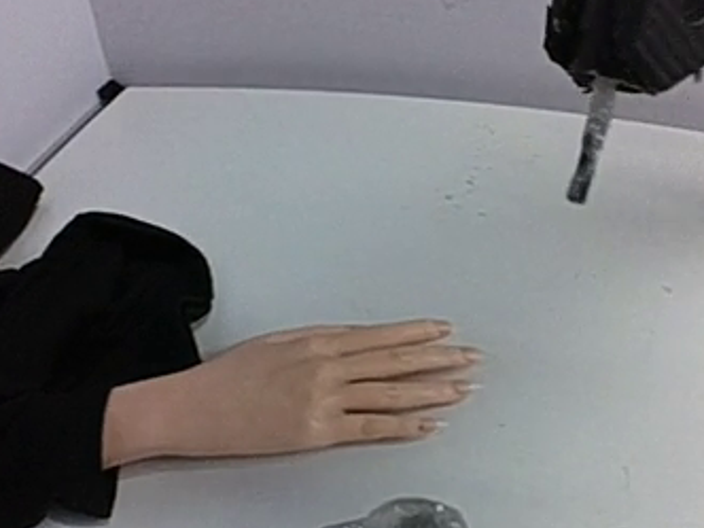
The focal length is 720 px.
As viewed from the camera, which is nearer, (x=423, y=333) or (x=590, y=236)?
(x=423, y=333)

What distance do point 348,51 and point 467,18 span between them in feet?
0.424

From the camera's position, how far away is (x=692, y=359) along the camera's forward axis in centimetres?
40.0

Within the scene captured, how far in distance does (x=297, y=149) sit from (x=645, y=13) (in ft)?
1.747

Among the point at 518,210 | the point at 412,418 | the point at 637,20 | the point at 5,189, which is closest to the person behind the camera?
the point at 637,20

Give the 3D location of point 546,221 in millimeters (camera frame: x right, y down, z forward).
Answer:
(141, -32, 515)

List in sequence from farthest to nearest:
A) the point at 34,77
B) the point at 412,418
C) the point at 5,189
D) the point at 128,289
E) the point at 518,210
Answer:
the point at 34,77
the point at 5,189
the point at 518,210
the point at 128,289
the point at 412,418

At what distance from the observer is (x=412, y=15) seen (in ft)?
2.180

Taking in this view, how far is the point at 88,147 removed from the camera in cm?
69.0

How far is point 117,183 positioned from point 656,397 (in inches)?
18.88

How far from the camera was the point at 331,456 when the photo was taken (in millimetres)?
381

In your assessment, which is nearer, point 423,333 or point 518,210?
point 423,333

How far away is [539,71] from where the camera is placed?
0.655 m

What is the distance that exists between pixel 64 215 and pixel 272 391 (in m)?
0.324

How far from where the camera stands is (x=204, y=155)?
64.1 centimetres

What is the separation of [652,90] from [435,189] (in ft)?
1.452

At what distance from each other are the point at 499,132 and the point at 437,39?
12.5 centimetres

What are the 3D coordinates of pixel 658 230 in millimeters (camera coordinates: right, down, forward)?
(222, -27, 494)

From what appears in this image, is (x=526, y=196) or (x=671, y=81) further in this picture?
(x=526, y=196)

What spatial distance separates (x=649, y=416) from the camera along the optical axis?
1.226 feet

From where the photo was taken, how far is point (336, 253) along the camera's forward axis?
512mm

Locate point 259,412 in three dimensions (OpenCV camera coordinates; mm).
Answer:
(-49, 78, 374)

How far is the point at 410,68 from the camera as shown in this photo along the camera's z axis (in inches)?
27.61
